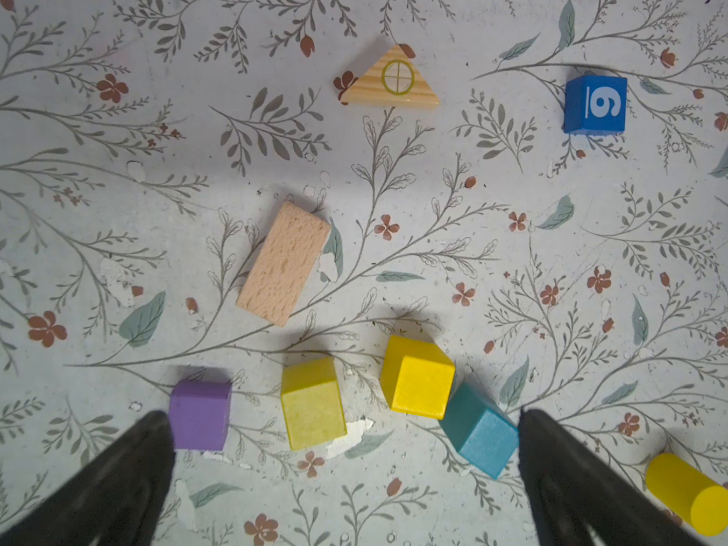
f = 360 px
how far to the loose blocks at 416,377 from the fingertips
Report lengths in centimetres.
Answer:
11.0 cm
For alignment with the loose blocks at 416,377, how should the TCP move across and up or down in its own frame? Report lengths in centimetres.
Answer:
3.7 cm right and 6.8 cm down
